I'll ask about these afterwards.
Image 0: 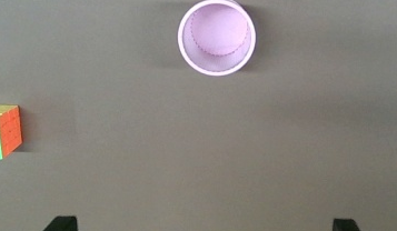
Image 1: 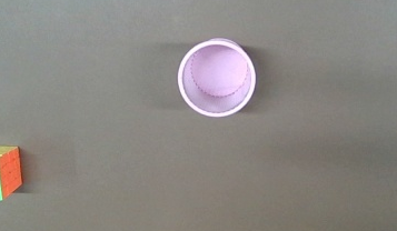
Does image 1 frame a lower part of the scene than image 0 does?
No.
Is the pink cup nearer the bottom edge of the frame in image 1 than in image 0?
Yes.
